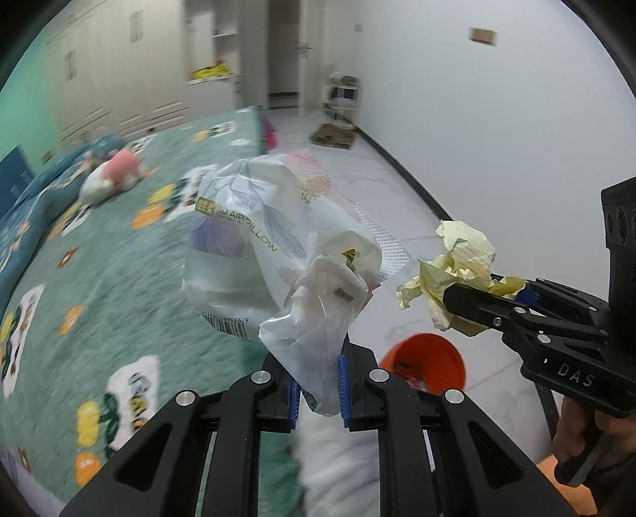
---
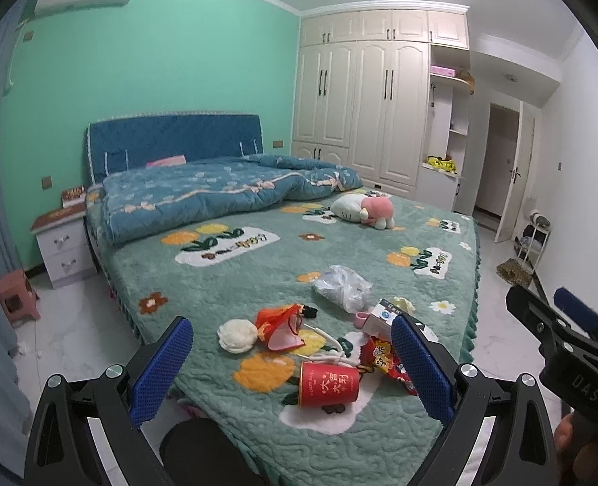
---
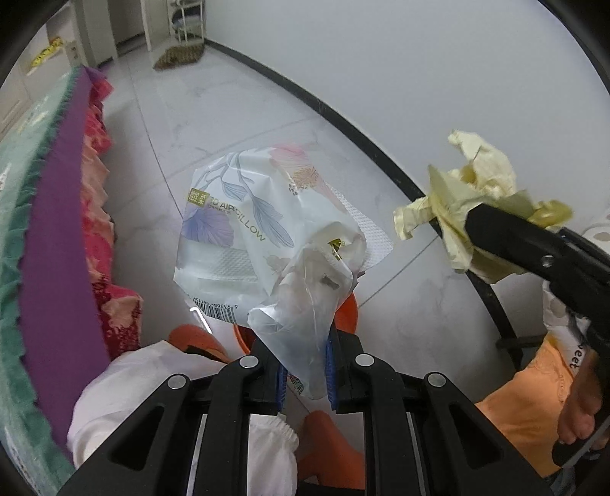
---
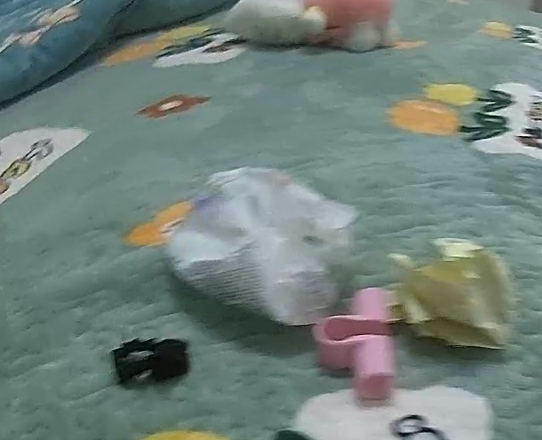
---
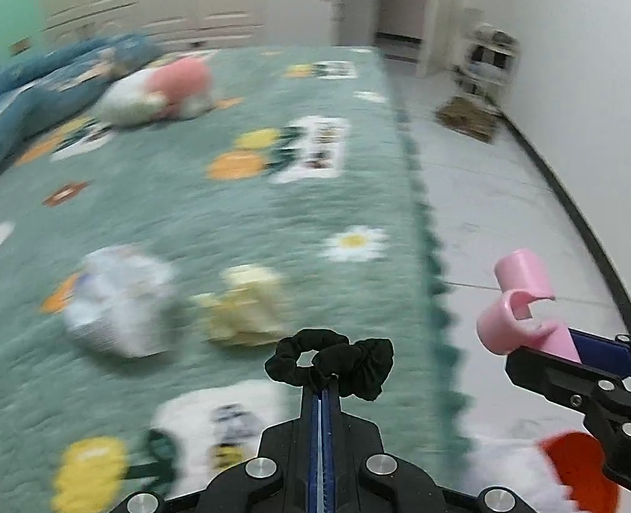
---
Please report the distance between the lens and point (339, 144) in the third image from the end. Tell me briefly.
Maybe 953 millimetres.
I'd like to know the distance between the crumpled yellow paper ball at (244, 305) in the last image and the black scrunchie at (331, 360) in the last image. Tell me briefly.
Looks like 184 millimetres.
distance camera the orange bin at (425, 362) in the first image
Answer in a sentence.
It's 680 millimetres away.
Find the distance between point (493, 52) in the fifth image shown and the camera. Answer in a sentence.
The depth is 2106 millimetres.
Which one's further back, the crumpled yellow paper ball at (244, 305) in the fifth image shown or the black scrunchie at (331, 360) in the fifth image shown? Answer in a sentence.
The crumpled yellow paper ball, it's more distant.
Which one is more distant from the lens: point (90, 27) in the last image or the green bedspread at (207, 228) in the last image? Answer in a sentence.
Point (90, 27) in the last image sits farther back.
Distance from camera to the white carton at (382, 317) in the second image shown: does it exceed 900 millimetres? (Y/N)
N
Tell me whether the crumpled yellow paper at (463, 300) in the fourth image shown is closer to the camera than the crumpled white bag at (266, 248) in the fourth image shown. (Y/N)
Y
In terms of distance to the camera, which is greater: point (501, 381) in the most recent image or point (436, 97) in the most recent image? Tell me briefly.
Point (436, 97) in the most recent image.
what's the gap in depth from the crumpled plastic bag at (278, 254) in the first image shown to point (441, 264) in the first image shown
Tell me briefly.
Around 49 millimetres, I think.
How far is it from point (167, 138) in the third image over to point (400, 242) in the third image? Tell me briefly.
Roughly 1110 millimetres.
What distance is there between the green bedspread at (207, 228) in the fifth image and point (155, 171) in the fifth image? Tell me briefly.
213 millimetres or so.
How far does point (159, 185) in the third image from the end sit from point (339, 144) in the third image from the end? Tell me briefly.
Roughly 782 millimetres in a straight line.
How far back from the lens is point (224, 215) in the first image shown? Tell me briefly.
Somewhere near 99 millimetres.
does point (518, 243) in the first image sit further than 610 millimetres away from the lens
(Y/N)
Y
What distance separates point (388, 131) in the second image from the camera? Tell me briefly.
Estimated at 2260 millimetres.
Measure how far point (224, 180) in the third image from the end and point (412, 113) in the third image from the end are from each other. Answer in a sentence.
They're about 874 millimetres apart.
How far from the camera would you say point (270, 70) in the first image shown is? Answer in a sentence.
It's roughly 3217 millimetres from the lens.
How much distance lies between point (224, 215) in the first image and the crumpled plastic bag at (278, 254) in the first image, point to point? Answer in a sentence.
The distance is about 32 millimetres.
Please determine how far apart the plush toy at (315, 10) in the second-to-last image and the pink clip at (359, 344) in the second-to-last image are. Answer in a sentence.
That's roughly 633 millimetres.
